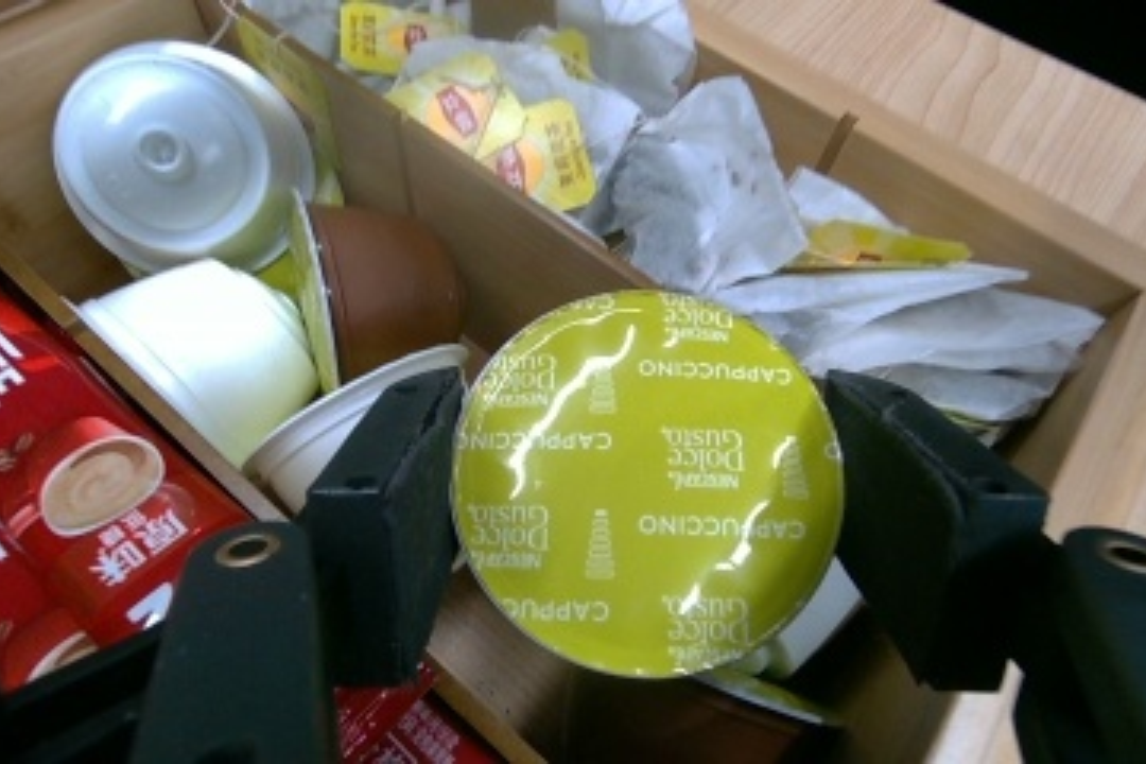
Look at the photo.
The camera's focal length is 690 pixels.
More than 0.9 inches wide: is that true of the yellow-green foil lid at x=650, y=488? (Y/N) Y
